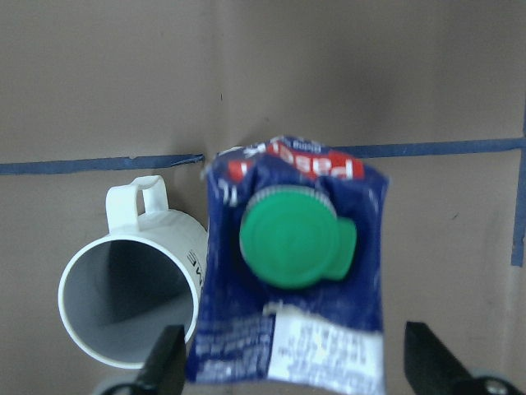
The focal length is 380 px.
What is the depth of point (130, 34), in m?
0.28
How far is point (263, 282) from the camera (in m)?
0.14
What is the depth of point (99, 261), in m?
0.25
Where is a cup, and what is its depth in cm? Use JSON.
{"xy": [132, 283], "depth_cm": 30.0}
